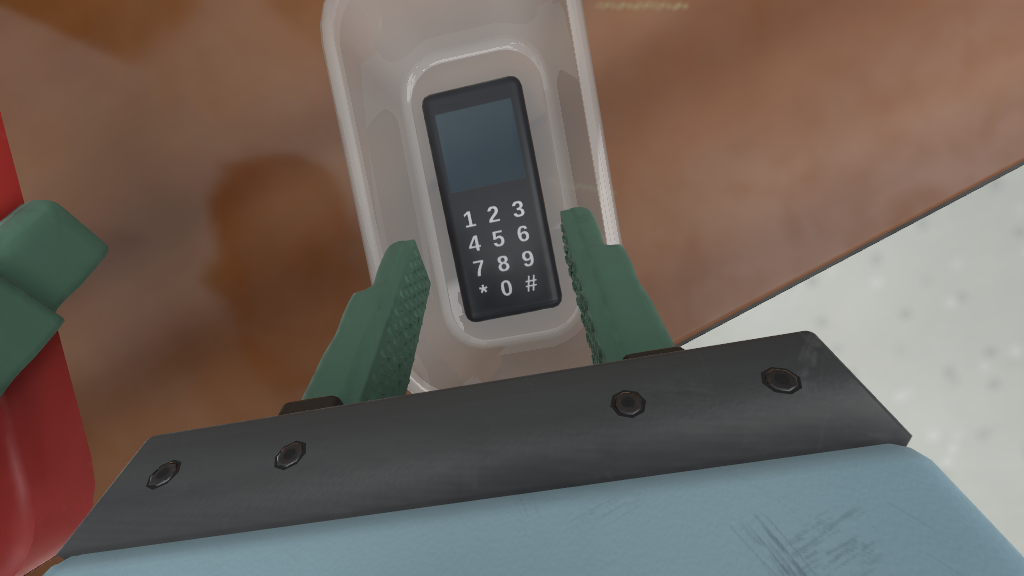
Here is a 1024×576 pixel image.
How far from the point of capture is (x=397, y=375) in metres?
0.109

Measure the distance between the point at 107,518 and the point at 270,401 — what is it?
179 mm

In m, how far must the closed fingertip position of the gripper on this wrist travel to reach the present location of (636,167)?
0.093

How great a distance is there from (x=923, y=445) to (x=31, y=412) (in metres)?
1.500

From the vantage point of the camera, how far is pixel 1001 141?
189mm

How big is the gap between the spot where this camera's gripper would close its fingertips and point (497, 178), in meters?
0.048

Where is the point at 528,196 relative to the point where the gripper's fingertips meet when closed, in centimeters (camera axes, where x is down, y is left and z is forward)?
(-2.6, -1.4, 3.3)

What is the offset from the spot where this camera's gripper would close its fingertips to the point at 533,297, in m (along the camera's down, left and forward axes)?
(0.018, -0.017, 0.037)

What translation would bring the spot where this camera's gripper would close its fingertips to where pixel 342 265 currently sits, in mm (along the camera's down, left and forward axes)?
(3, 79, 62)

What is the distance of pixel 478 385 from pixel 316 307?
0.581 feet

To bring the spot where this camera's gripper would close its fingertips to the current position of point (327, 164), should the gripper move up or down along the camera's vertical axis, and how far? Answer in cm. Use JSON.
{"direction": "up", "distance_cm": 4.8}

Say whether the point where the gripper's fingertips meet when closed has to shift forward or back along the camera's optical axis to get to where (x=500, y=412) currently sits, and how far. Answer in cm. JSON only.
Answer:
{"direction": "back", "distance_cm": 9.0}

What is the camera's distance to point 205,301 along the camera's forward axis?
0.723 ft

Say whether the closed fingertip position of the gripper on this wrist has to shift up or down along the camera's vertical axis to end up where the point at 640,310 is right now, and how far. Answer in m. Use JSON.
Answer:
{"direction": "down", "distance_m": 0.019}

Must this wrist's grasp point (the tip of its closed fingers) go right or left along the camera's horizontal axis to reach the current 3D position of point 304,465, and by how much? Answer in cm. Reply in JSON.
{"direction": "left", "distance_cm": 2.3}

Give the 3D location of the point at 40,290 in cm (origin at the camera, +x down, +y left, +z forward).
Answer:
(0.1, 12.3, 11.0)

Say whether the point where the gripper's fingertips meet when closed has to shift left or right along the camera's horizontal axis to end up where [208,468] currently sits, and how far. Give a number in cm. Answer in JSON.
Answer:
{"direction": "left", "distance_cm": 3.9}

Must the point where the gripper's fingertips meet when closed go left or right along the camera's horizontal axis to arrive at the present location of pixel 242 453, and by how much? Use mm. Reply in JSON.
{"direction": "left", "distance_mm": 35}

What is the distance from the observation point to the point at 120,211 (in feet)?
0.720

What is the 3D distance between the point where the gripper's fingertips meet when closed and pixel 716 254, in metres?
0.116
